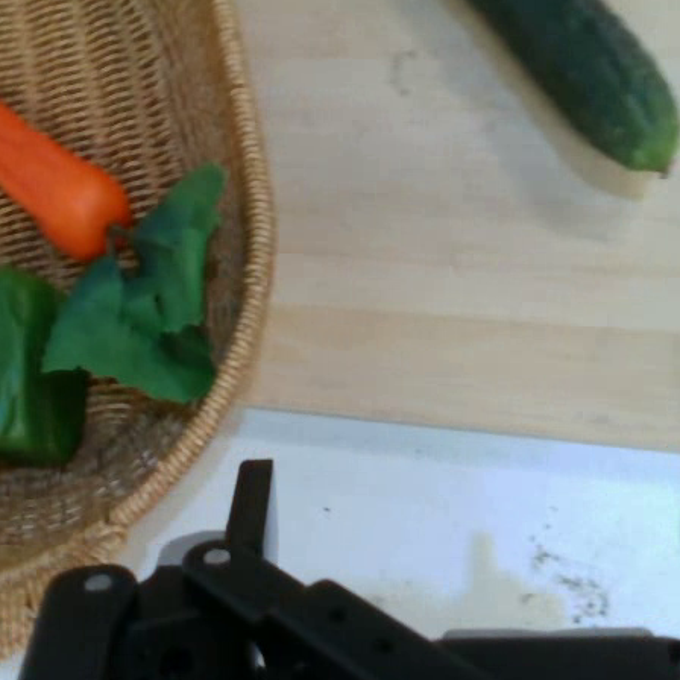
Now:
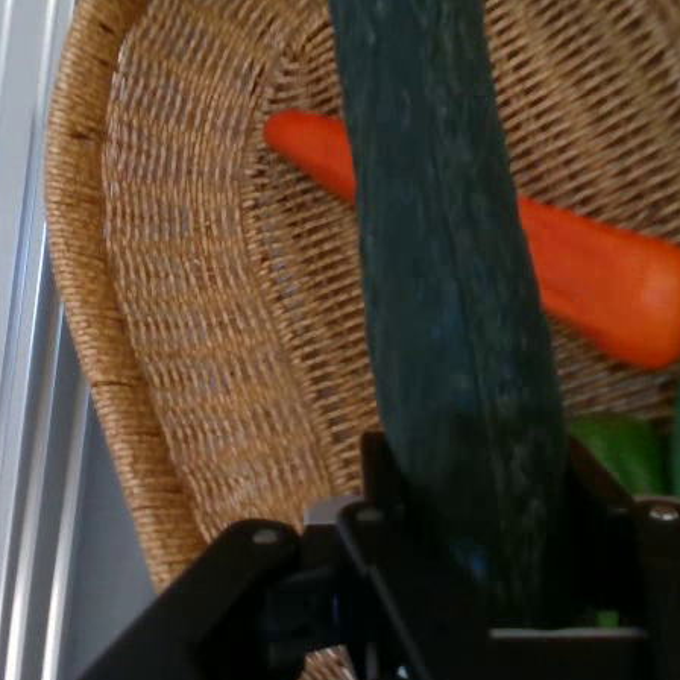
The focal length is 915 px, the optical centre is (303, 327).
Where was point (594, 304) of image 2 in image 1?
[44, 201]
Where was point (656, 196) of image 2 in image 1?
[125, 154]
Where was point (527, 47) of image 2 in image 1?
[74, 35]
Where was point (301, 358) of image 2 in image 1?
out of view
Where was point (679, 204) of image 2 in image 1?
[137, 162]
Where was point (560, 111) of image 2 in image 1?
[83, 84]
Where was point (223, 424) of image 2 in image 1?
out of view
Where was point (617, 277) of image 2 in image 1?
[61, 185]
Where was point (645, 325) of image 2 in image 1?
[72, 221]
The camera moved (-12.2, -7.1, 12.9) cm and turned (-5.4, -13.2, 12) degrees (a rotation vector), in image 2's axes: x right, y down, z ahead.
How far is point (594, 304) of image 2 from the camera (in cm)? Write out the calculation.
In image 1: (44, 201)
Lens distortion: small
Corrected for the turn = (44, 201) rotated by (5.4, 13.2, -12) degrees = (229, 153)
Shift in x = 229 − 594 = -365 px
Pixels from centre = 229 − 303 = -74 px
Depth = (focal length × move right − pixels from centre × move ahead) / shift = (915 × (-12.2) − (-74) × 12.9) / (-365) = (-11163 − (-954.6)) / (-365) = -10208.4 / (-365) = 28.0 cm
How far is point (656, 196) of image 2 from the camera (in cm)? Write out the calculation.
In image 1: (125, 154)
Lens distortion: small
Corrected for the turn = (125, 154) rotated by (5.4, 13.2, -12) degrees = (294, 87)
Shift in x = 294 − 656 = -362 px
Pixels from centre = 294 − 303 = -9 px
Depth = (focal length × move right − pixels from centre × move ahead) / shift = (915 × (-12.2) − (-9) × 12.9) / (-362) = (-11163 − (-116.1)) / (-362) = -11046.9 / (-362) = 30.5 cm
